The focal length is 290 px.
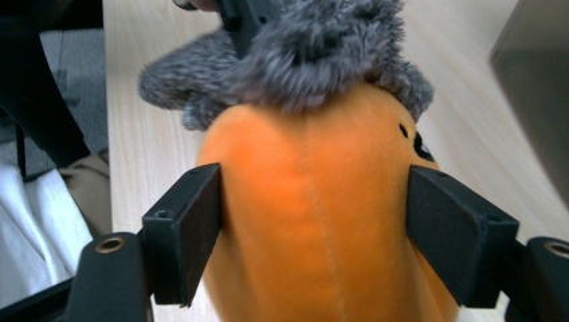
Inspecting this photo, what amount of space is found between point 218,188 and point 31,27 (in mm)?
299

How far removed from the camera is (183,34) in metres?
0.319

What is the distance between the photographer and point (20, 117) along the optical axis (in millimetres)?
375

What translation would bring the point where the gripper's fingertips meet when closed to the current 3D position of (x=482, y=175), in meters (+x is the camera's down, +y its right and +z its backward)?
(0.004, 0.141, -0.107)

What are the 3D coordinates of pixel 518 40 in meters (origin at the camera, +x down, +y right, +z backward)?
(-0.101, 0.197, -0.244)

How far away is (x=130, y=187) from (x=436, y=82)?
28.1 centimetres

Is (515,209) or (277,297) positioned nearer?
(277,297)

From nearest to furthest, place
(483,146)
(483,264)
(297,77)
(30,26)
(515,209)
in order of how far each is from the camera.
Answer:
(483,264), (297,77), (515,209), (483,146), (30,26)

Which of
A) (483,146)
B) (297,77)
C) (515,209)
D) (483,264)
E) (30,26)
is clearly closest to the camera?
(483,264)

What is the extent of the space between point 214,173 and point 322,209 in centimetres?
3.5

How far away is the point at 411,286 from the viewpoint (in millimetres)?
83

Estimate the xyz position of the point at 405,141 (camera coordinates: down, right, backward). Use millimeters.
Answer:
(-7, 45, -109)

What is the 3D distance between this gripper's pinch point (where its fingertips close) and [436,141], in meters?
0.172

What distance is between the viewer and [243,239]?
0.086m

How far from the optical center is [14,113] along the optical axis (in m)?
0.368

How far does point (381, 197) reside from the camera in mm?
95

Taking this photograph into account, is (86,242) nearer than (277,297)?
No

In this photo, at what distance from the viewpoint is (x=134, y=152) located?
24.0 centimetres

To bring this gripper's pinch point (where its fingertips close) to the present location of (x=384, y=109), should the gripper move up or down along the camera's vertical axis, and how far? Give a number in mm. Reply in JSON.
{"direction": "up", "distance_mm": 25}

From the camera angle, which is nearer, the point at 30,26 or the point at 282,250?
the point at 282,250

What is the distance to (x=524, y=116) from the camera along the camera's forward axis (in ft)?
0.789

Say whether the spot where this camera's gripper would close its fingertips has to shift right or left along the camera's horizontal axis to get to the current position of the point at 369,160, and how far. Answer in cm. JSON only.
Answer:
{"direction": "right", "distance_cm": 1.9}

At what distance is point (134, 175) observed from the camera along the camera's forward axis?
0.229 metres

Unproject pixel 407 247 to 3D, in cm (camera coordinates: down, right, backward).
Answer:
(2.6, 3.6, -8.6)

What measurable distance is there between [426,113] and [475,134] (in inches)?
1.66

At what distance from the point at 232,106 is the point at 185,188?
4.6cm
